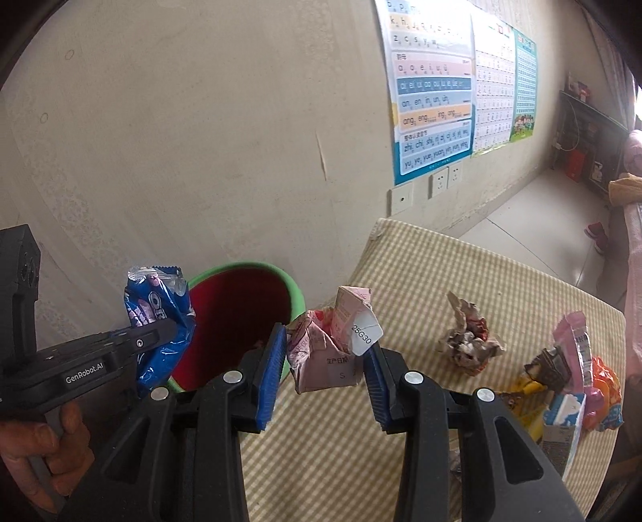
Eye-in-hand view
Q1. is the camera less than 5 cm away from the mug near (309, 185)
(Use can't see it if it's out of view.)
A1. can't see it

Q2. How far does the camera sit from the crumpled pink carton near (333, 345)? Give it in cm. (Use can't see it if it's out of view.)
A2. 10.1

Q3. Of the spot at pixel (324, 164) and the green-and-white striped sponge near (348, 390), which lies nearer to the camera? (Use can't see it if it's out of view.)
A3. can't see it

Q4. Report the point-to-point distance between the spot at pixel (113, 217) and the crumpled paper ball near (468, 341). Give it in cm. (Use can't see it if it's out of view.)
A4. 56.8

